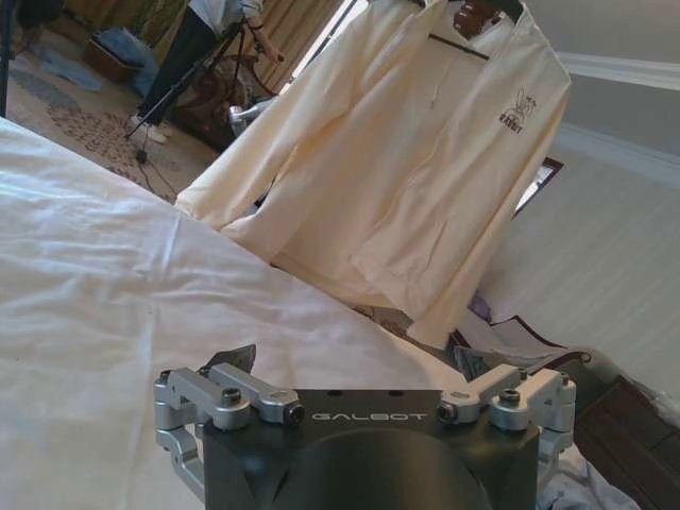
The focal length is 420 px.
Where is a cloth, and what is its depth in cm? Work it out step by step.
Location: (405, 146)
Edge pixels: (295, 81), (519, 199)
Span in the image = √((519 - 295)² + (199 - 81)²) = 253 px
Physical span ≈ 51.6 cm
Distance = focal length × physical span / span in the image = 420 × 51.6 / 253 = 85.7 cm
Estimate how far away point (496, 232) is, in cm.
87.3
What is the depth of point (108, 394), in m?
0.404
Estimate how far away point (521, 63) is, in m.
0.818
